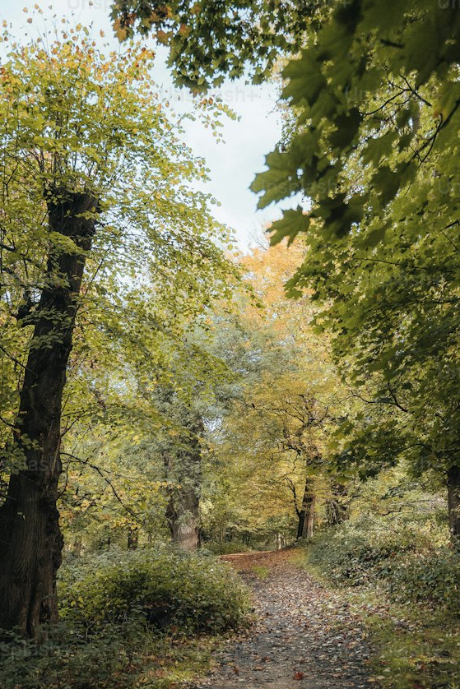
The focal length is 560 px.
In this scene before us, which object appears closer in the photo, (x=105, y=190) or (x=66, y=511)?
(x=105, y=190)

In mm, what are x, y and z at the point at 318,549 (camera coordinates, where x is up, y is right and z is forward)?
(-8086, 3447, 21112)

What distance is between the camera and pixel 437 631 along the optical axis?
8.18 meters

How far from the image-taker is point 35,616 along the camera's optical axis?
23.7 ft

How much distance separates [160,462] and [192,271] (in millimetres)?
12550

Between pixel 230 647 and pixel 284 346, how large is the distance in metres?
14.6

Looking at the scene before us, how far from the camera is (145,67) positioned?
9.90 meters

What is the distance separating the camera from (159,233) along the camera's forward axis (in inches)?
374

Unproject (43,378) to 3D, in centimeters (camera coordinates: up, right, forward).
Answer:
(-53, -268, 816)

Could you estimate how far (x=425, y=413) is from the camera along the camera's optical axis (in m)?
5.43

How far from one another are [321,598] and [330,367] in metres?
8.71

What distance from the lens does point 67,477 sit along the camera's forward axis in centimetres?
920

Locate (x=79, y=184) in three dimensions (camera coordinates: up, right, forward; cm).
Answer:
(229, -219, 859)

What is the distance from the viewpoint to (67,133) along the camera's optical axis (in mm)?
7606

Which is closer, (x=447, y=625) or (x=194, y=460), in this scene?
(x=447, y=625)

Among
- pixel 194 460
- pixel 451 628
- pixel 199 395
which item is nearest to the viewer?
pixel 451 628

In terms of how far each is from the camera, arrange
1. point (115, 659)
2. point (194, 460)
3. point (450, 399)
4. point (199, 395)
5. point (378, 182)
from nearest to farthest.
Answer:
point (378, 182) → point (450, 399) → point (115, 659) → point (199, 395) → point (194, 460)

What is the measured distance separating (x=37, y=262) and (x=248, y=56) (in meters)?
3.64

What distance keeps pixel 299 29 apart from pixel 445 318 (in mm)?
2773

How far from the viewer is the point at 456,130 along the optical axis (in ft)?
8.17

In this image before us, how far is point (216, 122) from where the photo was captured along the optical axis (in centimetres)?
932

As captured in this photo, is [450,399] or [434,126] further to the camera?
[450,399]

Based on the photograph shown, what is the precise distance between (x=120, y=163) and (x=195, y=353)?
313 cm
